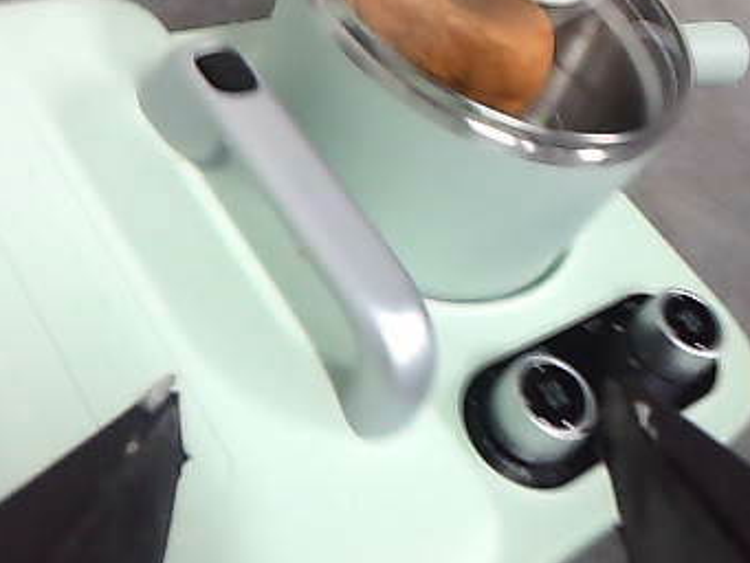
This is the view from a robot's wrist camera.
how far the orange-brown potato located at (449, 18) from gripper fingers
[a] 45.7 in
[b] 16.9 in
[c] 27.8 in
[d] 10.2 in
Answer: [d] 10.2 in
